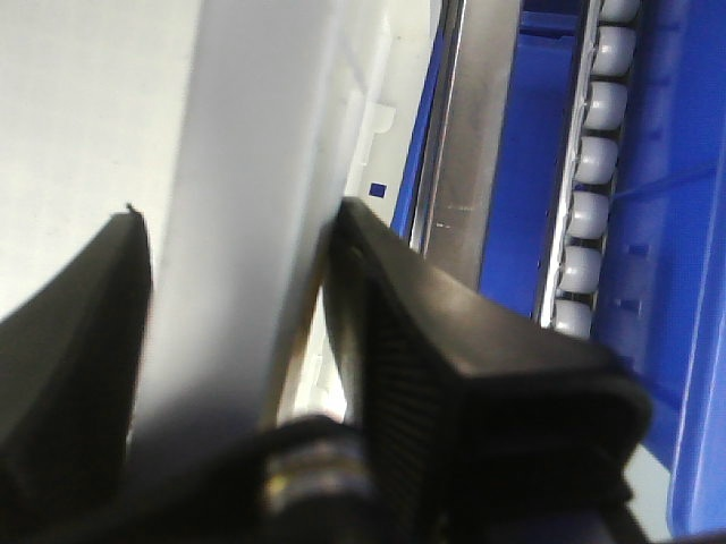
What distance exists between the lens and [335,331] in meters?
0.12

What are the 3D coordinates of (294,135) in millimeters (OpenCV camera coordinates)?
(-10, -17, 80)

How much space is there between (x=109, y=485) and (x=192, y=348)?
29 mm

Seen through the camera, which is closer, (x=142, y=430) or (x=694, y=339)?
(x=142, y=430)

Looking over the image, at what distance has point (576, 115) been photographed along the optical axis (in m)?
0.35

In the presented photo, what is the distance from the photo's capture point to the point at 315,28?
77 millimetres

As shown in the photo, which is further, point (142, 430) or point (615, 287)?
point (615, 287)

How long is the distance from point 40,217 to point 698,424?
33.5 cm

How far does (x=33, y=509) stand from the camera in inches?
2.47

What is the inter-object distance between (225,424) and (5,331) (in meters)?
0.03

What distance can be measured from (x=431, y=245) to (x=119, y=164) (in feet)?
0.55

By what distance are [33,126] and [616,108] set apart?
13.18 inches

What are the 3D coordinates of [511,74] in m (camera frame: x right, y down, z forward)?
(0.081, -0.098, 0.307)

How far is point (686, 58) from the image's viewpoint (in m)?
0.28

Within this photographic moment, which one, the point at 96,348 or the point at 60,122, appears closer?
the point at 96,348

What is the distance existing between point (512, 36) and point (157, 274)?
280 mm

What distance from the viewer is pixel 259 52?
3.03 inches

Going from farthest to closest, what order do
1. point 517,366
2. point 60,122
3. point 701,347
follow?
point 60,122 > point 701,347 > point 517,366

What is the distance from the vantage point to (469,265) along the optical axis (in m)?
0.30

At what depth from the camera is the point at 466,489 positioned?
60 millimetres

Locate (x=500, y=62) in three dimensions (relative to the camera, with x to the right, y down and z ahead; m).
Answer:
(0.075, -0.104, 0.304)

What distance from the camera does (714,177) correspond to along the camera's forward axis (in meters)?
0.23

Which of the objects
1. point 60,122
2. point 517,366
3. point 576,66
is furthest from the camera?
point 576,66
